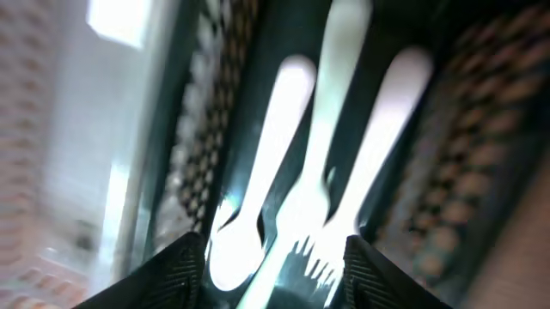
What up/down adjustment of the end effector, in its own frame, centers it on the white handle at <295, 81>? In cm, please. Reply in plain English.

From the hand camera's perspective, the white handle at <295, 81> is offset from the gripper centerline by 4.2 cm up.

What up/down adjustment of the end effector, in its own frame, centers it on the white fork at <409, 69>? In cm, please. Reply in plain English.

From the hand camera's perspective, the white fork at <409, 69> is offset from the gripper centerline by 4.9 cm up.

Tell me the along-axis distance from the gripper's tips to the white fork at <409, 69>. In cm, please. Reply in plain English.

The white fork at <409, 69> lies ahead of the gripper tips, along the gripper axis, by 8.8 cm.

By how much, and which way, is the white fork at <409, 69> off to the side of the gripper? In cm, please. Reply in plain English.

Centering the tool tip on the white fork at <409, 69> calls for a sideways translation of 7.6 cm right.

